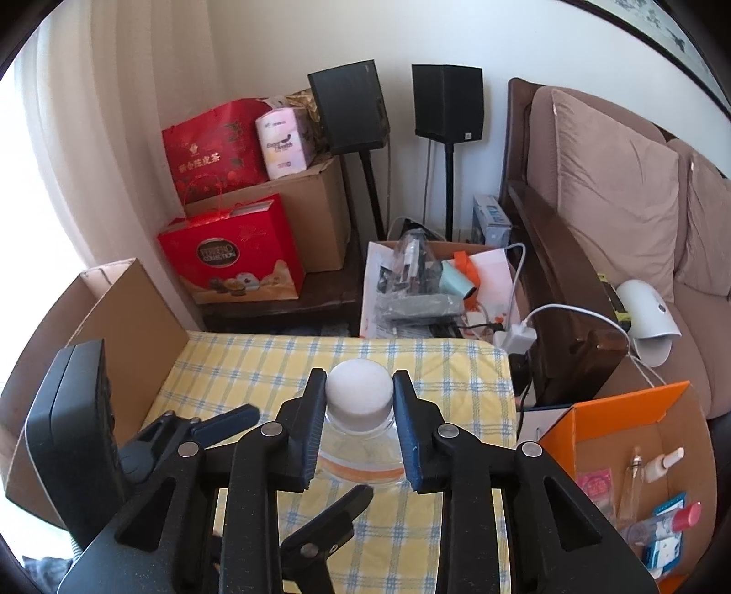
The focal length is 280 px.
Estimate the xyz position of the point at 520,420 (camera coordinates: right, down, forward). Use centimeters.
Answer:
(20.3, 14.6, 28.6)

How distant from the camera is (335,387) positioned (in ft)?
0.346

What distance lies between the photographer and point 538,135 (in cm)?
57.1

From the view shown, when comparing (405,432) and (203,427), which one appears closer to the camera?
(405,432)

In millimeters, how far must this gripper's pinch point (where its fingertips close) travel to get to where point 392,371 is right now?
158

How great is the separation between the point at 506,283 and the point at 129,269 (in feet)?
2.311

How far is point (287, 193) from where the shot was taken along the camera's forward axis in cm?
57.6

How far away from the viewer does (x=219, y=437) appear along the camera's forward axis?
0.156 m

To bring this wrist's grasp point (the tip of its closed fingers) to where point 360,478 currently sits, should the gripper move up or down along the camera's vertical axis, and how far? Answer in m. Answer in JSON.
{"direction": "down", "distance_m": 0.052}

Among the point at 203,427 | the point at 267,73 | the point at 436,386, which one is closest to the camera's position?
the point at 203,427

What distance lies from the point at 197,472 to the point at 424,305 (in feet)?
1.594

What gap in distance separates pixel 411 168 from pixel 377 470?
89.0 centimetres

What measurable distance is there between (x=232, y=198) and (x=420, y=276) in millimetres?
457

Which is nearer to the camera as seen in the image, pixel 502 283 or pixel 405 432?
pixel 405 432

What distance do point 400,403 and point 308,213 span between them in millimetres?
581

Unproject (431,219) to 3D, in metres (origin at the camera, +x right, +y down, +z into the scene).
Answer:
(0.257, -0.296, 0.932)

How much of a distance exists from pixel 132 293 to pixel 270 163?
1.487 ft

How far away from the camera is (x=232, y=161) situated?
517 mm

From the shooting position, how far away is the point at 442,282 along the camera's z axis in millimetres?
574

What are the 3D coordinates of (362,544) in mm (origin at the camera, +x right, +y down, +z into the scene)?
(4, 187, 159)

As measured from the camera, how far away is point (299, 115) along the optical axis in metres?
0.533

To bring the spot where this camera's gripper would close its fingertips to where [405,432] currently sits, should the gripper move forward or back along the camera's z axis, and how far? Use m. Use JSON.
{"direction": "back", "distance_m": 0.047}

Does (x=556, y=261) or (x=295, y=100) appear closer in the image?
(x=556, y=261)

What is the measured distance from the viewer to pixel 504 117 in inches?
26.33

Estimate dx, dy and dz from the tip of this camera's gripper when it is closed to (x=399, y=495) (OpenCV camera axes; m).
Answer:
(0.033, 0.118, 0.058)

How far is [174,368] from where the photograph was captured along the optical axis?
0.315 m

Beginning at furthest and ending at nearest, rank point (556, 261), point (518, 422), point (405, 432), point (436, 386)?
1. point (556, 261)
2. point (518, 422)
3. point (436, 386)
4. point (405, 432)
